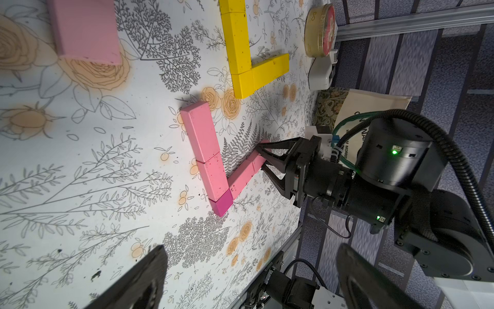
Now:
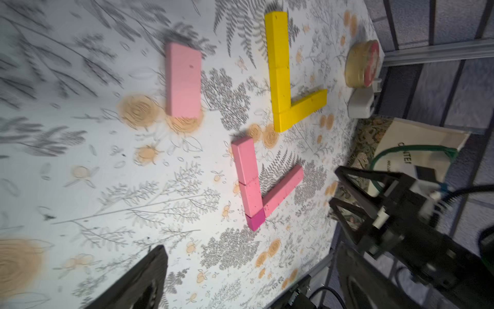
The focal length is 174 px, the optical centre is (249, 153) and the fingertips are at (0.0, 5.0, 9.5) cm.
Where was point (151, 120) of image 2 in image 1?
[25, 61]
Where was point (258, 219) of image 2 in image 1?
[224, 202]
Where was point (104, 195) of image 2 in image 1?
out of view
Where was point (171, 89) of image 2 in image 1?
[56, 11]
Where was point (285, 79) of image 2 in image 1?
[242, 30]
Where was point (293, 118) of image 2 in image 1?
[255, 83]
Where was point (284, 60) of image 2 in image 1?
[240, 5]
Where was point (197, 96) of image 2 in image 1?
[110, 31]
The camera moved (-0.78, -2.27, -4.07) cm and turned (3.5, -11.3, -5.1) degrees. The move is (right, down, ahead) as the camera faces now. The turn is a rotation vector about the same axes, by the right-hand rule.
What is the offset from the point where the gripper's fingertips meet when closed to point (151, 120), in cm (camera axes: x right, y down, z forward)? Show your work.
In image 1: (25, 61)
Lens distortion: small
Without the rotation = (25, 61) rotated by (-3.5, 11.3, 5.1) degrees = (109, 75)
Disparity in y = 75 − 120 = -45 px
Pixels from centre = 75 − 153 = -78 px
Depth = (focal length × move down − pixels from centre × move ahead) ÷ disparity = (174 × (-2.27) − (-78) × (-4.07)) ÷ (-45) = (-394.98 − 317.46) ÷ (-45) = -712.44 ÷ (-45) = 15.8 cm
Right of the camera ≈ -9.0 cm
Down from the camera ≈ -2.8 cm
From the fingertips = (right, down, depth) − fingertips = (-9.0, -2.8, 15.8) − (0.0, 5.0, 9.5) = (-9.0, -7.8, 6.3) cm
Between the fingers? no
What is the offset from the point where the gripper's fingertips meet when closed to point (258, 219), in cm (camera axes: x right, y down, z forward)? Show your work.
In image 1: (224, 202)
Lens distortion: small
Without the rotation = (224, 202) rotated by (-3.5, 11.3, 5.1) degrees = (254, 212)
Disparity in y = 212 − 219 = -7 px, too small to triangulate
Depth ≈ 29.0 cm
Right of the camera ≈ 1.5 cm
Down from the camera ≈ 10.2 cm
From the fingertips = (right, down, depth) − fingertips = (1.5, 10.2, 29.0) − (0.0, 5.0, 9.5) = (1.5, 5.2, 19.5) cm
Between the fingers? no
